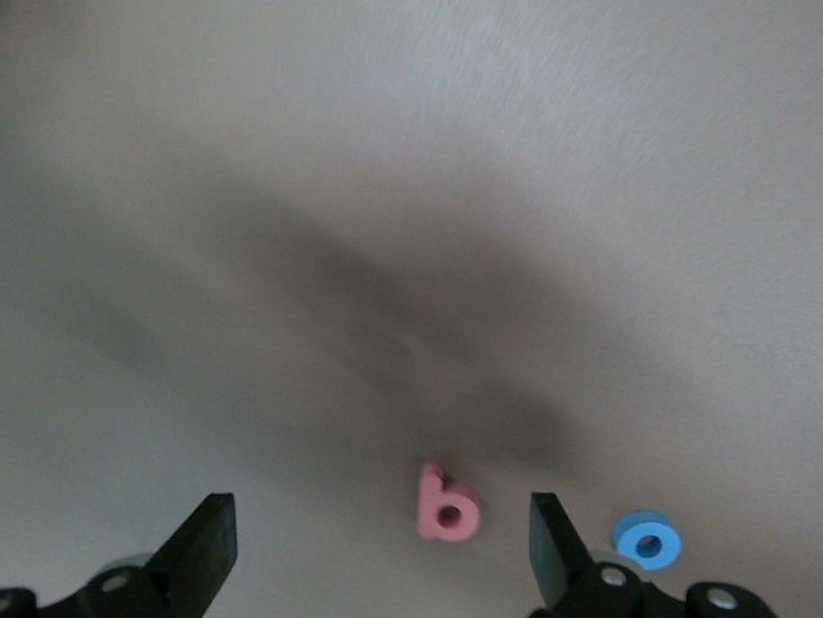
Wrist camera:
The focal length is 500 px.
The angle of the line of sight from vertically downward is 19°.
